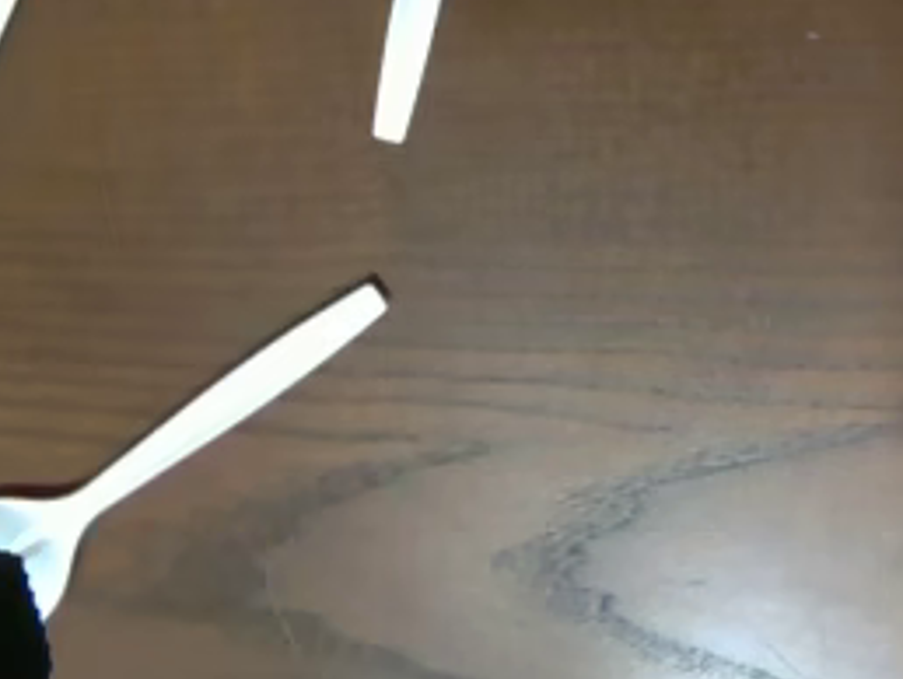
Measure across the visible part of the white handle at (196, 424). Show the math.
Actual size ≈ 10.2 cm
Edges: (75, 512), (380, 294)
Apparent size = sqrt((380 - 75)^2 + (512 - 294)^2) = 375 px
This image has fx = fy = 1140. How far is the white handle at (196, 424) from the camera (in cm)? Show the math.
Distance = focal length * actual size / apparent size = 1140 * 10.2 / 375 = 31.0 cm
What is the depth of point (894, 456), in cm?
28.8
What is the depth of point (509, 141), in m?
0.291
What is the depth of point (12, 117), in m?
0.300
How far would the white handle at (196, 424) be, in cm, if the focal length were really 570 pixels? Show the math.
Distance = focal length * actual size / apparent size = 570 * 10.2 / 375 = 15.5 cm
